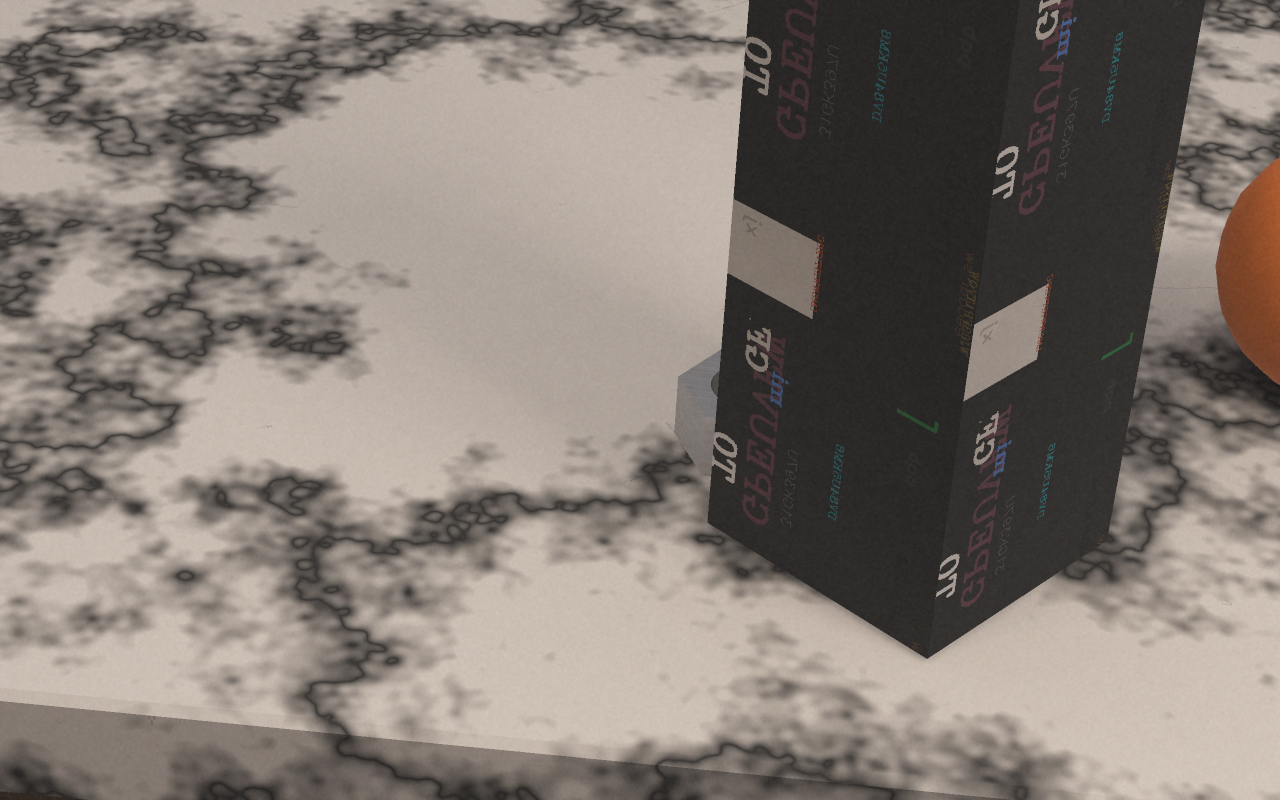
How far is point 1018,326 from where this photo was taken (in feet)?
1.871

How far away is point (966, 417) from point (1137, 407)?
138mm

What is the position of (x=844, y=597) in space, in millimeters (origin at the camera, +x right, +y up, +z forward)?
(47, -45, 618)

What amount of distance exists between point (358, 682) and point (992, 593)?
0.144 m

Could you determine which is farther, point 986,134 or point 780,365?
point 780,365

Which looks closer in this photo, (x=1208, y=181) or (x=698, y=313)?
(x=698, y=313)

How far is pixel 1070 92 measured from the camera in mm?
545

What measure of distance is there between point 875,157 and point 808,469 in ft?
0.276

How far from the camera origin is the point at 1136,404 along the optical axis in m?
0.698

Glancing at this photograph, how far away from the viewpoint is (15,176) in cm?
76.6

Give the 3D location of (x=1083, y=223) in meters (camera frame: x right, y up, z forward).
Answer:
(0.093, 0.037, 0.572)

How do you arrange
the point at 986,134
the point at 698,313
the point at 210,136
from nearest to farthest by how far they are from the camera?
the point at 986,134, the point at 698,313, the point at 210,136

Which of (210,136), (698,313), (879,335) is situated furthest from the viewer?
(210,136)

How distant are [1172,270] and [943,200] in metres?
0.223

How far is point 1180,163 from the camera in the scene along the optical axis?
808 millimetres

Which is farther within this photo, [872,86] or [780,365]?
[780,365]

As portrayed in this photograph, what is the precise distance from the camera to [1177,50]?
1.866 ft

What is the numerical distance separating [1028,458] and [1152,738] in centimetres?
6.6

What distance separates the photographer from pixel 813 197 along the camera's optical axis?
0.577 metres

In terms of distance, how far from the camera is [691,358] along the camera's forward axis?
2.313 ft

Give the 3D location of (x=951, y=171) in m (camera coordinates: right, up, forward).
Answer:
(0.063, 0.046, 0.545)

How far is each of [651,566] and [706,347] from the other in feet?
0.316

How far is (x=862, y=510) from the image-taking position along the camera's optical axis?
603 millimetres
